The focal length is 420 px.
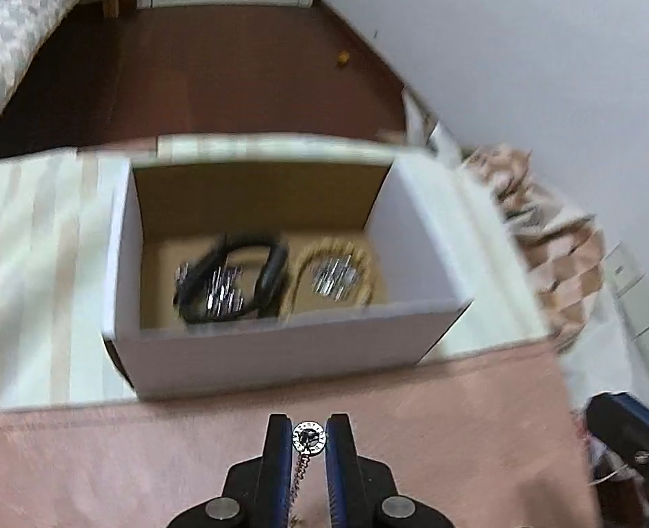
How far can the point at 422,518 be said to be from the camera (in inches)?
2.50

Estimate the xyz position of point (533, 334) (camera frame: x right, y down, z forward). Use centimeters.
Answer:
(16.6, 5.2, 30.0)

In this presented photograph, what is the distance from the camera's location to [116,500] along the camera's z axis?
17.1 centimetres

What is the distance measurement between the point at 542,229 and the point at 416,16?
38.29 inches

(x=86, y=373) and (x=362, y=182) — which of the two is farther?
(x=362, y=182)

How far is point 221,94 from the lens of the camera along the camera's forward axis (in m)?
1.242

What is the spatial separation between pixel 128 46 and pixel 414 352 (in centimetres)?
170.1

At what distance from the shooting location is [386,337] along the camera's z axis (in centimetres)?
21.9

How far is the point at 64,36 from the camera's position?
56.30 inches

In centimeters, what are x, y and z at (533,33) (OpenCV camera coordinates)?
(49.9, -56.6, 81.1)

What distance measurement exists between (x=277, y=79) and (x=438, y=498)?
1.419 metres

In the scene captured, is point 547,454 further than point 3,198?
No

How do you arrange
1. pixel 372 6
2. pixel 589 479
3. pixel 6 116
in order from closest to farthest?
1. pixel 589 479
2. pixel 6 116
3. pixel 372 6

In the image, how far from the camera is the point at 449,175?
381 millimetres

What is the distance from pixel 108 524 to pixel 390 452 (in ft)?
0.532

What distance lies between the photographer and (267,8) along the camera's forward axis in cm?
190.1

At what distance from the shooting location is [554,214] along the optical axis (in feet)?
2.315
